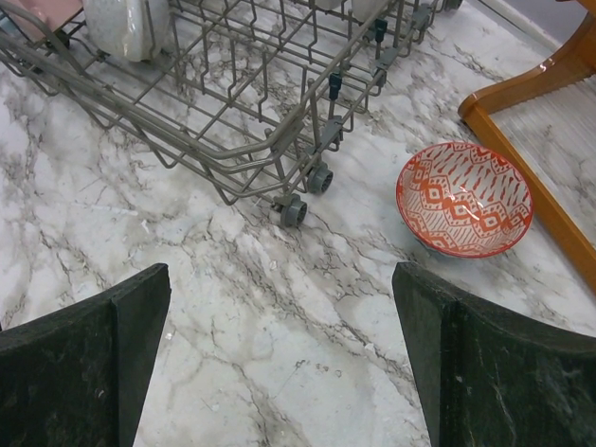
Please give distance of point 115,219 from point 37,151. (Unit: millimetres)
170 mm.
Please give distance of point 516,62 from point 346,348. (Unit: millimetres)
415 mm.
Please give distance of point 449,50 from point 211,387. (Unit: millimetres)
493 mm.
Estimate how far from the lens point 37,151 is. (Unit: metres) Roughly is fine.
0.49 m.
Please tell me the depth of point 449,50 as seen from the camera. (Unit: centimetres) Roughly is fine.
49 cm.
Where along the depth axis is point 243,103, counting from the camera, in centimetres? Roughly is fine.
48 cm.
